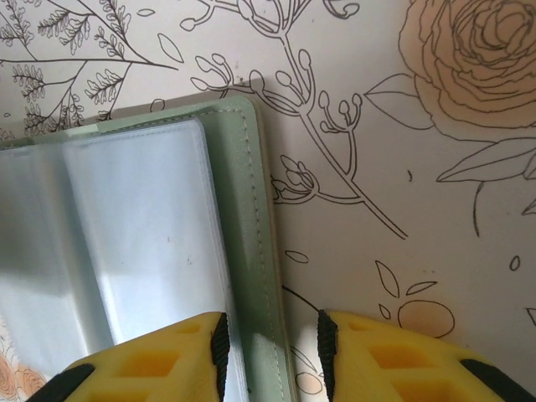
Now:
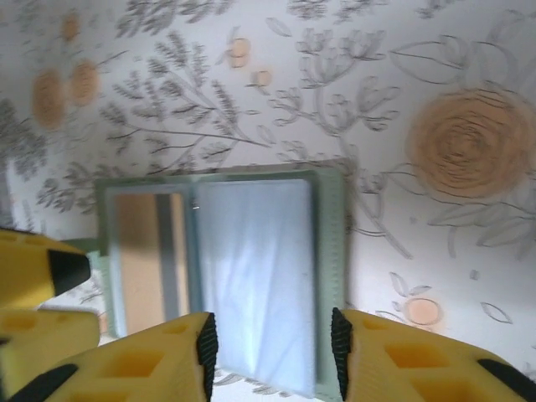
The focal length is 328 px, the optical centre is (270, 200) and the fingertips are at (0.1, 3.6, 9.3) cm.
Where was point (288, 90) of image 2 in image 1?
out of view
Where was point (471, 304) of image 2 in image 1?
[508, 310]
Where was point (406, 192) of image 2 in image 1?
[398, 126]
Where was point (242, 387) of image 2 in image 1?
out of view
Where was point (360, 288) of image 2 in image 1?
[329, 284]
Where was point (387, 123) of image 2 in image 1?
[358, 2]
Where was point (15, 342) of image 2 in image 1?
out of view
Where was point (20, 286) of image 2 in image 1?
out of view
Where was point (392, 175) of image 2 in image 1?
[373, 98]
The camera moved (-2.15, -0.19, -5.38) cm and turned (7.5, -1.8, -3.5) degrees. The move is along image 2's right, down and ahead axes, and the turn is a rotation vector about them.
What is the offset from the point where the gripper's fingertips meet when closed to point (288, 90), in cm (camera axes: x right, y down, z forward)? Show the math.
Same point in image 1: out of view, so can't triangulate
Estimated depth ≈ 14.5 cm
Right of the camera = (x − centre x) × depth ÷ focal length = (288 − 270) × 14.5 ÷ 328 = 0.8 cm
Down from the camera = (y − centre y) × depth ÷ focal length = (90 − 200) × 14.5 ÷ 328 = -4.9 cm
From the fingertips = (right, down, depth) − fingertips = (0.8, -4.9, 14.5) − (0.1, 3.6, 9.3) = (0.7, -8.5, 5.2) cm
Between the fingers? no
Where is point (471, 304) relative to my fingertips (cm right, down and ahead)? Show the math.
Same point in image 1: (508, 310)
Lens distortion: small
With the camera's turn undone = (508, 310) rotated by (-7.5, 1.8, 3.5) degrees = (530, 380)
Shift in y = 380 − 304 = 76 px
Pixels from centre = 380 − 200 = 180 px
Depth = (focal length × move down − pixels from centre × move ahead) ÷ shift = (328 × (-0.19) − 180 × (-5.38)) ÷ 76 = (-62.32 − (-968.4)) ÷ 76 = 906.08 ÷ 76 = 11.9 cm
Right of the camera = (x − centre x) × depth ÷ focal length = (471 − 270) × 11.9 ÷ 328 = 7.3 cm
Down from the camera = (y − centre y) × depth ÷ focal length = (304 − 200) × 11.9 ÷ 328 = 3.8 cm
From the fingertips = (right, down, depth) − fingertips = (7.3, 3.8, 11.9) − (0.1, 3.6, 9.3) = (7.2, 0.2, 2.6) cm
Between the fingers? no
